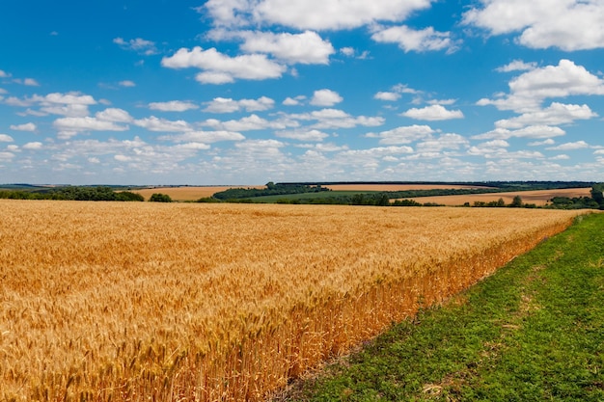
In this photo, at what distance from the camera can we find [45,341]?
383 centimetres

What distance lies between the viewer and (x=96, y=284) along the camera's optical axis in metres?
7.25

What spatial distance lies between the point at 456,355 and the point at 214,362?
14.8 ft

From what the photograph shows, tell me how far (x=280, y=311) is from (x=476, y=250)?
9937 millimetres

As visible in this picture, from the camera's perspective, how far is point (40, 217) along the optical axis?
77.6ft

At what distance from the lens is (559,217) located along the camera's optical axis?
38188 millimetres

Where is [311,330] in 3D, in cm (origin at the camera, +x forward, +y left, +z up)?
(611, -15, -210)

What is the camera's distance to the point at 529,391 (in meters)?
5.59

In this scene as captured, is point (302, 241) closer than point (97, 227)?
Yes

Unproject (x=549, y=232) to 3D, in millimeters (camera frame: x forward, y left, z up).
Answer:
(28719, -18949, -2438)

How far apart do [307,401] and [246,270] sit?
3423mm

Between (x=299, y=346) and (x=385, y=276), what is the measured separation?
299 cm

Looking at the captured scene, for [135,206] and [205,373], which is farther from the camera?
[135,206]

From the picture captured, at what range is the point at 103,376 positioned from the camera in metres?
3.38

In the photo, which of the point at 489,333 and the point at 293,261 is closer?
the point at 489,333

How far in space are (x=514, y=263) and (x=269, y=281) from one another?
13.8 meters

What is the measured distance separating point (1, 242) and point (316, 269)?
11.9 meters

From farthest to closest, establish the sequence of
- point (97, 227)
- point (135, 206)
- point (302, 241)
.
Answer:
point (135, 206) → point (97, 227) → point (302, 241)

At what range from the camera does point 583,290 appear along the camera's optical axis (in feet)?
37.5

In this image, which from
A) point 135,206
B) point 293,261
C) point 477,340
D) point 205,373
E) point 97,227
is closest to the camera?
point 205,373

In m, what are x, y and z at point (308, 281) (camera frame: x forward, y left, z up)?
(6.91, -0.12, -1.49)

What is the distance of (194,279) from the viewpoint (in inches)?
285

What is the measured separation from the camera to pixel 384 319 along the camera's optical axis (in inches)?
320
